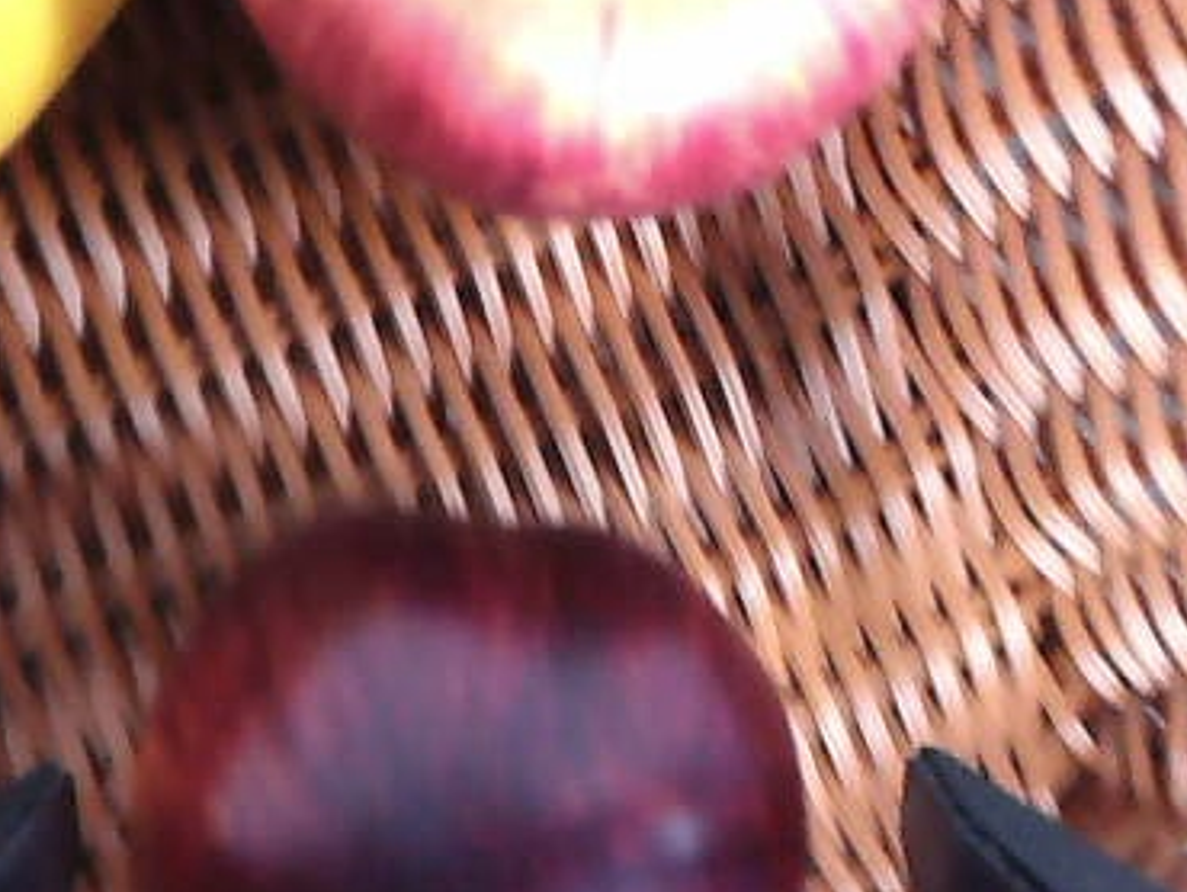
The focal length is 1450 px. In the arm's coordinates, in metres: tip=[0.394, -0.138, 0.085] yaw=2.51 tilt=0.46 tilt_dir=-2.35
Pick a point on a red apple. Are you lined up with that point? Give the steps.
Red apple: at (466, 816)
Where the gripper would land: (507, 798)
Offset right in the picture: about -0.004 m
Offset up in the picture: about 0.001 m
Picture right, in the arm's axes = (cos(yaw), sin(yaw)) = (cos(2.51), sin(2.51)) = (-0.807, 0.590)
Picture up, in the arm's axes = (-sin(yaw), cos(yaw)) = (-0.590, -0.807)
Move = offset right * picture right + offset up * picture up = -0.004 * (-0.807, 0.590) + 0.001 * (-0.590, -0.807) = (0.003, -0.003) m
Target = tip + move = (0.394, -0.138) + (0.003, -0.003) = (0.397, -0.141) m
Distance to move = sqrt(0.003^2 + (-0.003)^2) = 0.004 m
Lined up (within 0.02 m)? 0.004 < 0.02, so yes
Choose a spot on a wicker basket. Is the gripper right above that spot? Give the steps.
Wicker basket: at (1066, 421)
Where the gripper would land: (507, 798)
Offset right in the picture: about 0.067 m
Offset up in the picture: about 0.037 m
Picture right, in the arm's axes = (cos(yaw), sin(yaw)) = (cos(2.51), sin(2.51)) = (-0.807, 0.590)
Picture up, in the arm's axes = (-sin(yaw), cos(yaw)) = (-0.590, -0.807)
Move = offset right * picture right + offset up * picture up = 0.067 * (-0.807, 0.590) + 0.037 * (-0.590, -0.807) = (-0.076, 0.010) m
Target = tip + move = (0.394, -0.138) + (-0.076, 0.010) = (0.318, -0.128) m
Distance to move = sqrt((-0.076)^2 + 0.010^2) = 0.077 m
Lined up (within 0.02 m)? 0.077 >= 0.02, so no
